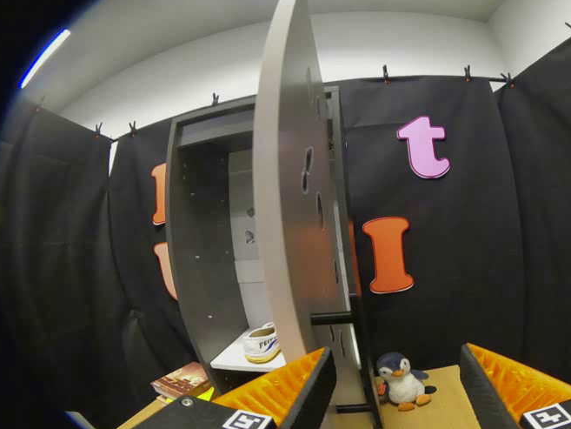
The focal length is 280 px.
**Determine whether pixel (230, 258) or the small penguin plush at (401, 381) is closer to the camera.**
the small penguin plush at (401, 381)

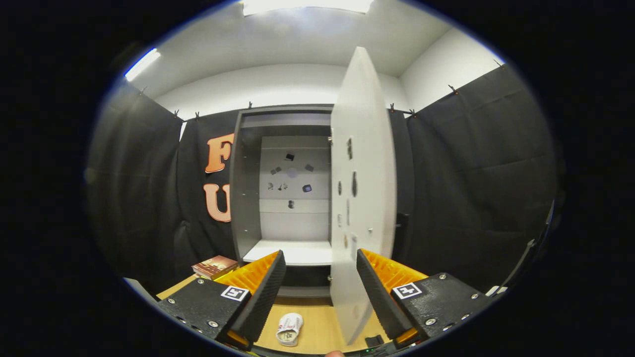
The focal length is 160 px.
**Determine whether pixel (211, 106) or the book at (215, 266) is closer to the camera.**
the book at (215, 266)

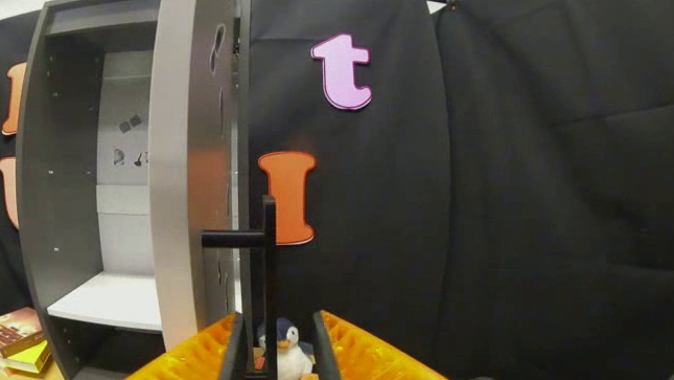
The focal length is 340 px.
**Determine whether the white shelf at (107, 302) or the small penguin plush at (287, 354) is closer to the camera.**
the white shelf

